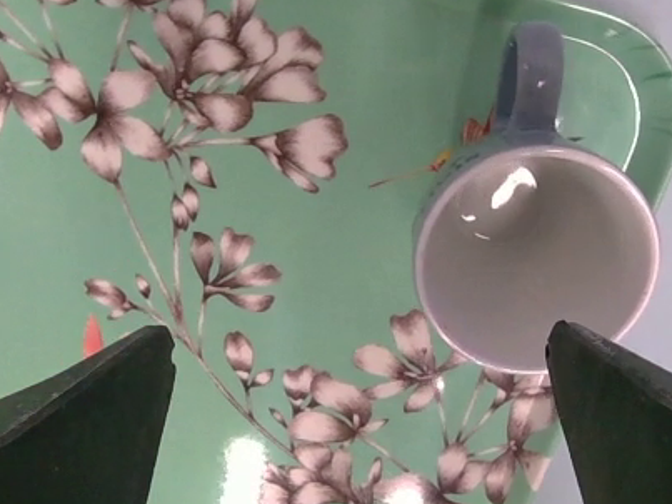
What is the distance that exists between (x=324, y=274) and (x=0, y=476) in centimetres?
20.7

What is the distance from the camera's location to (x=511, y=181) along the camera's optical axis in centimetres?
25.1

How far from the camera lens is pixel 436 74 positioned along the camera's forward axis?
0.252 m

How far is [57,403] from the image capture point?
0.098 m

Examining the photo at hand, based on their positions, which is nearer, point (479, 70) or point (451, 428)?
point (479, 70)

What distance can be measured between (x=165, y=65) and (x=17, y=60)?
0.202 ft

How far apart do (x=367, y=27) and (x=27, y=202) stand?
164 mm

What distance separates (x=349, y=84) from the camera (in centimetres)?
25.7

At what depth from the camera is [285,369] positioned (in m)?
0.302

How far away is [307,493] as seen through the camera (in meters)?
0.325

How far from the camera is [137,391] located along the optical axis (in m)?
0.127

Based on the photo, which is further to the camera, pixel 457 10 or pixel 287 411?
pixel 287 411

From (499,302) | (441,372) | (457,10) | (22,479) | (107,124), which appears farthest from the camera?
(441,372)

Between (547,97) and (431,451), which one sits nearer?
(547,97)

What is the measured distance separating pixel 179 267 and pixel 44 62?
0.099 metres

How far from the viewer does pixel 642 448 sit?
3.81 inches

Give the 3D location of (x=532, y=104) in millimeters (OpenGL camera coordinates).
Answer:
(57, 42, -186)

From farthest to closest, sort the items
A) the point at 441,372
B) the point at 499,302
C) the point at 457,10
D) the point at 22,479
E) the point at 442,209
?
the point at 441,372
the point at 457,10
the point at 499,302
the point at 442,209
the point at 22,479

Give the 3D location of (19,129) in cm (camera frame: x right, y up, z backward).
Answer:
(-13.2, 5.1, -27.8)

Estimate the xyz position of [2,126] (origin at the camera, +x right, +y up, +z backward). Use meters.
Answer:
(-0.139, 0.053, -0.278)

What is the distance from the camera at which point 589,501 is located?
12.2 cm

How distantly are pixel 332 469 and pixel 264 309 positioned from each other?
90mm

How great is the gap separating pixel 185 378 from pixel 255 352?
0.037 meters
